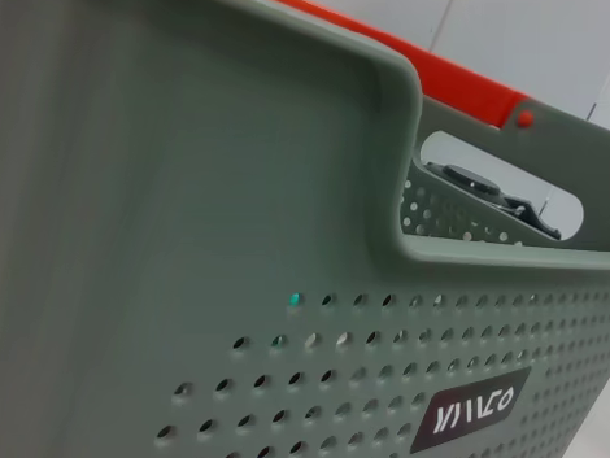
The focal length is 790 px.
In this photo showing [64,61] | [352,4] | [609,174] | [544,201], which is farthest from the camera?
[544,201]

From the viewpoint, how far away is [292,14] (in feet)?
0.392

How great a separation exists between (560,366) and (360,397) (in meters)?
0.119

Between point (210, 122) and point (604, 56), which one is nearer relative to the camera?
point (210, 122)

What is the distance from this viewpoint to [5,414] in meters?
0.135

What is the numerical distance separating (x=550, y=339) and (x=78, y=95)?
19.3cm

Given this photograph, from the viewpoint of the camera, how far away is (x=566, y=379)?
0.298 metres

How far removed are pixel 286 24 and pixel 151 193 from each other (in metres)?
0.034

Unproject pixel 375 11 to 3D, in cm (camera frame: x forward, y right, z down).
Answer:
(56.4, 5.0, -15.3)

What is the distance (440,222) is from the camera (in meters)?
0.466

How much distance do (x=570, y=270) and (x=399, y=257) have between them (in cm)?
8.2

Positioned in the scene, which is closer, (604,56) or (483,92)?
(483,92)

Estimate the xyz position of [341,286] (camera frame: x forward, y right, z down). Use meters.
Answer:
(0.170, 0.008, 0.012)

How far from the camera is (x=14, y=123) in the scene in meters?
0.118

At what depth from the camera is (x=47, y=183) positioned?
0.121 metres

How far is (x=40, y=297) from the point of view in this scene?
0.422ft

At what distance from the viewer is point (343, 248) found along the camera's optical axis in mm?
163

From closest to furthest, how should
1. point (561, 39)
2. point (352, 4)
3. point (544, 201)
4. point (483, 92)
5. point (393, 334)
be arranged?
1. point (393, 334)
2. point (483, 92)
3. point (352, 4)
4. point (561, 39)
5. point (544, 201)

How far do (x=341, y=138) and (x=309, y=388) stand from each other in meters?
0.063

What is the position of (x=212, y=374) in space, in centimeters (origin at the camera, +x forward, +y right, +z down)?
(15.7, -1.8, 2.9)

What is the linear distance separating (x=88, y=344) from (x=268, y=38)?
59 millimetres

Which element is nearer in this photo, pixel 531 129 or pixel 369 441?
pixel 369 441

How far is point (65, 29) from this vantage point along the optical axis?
0.372ft
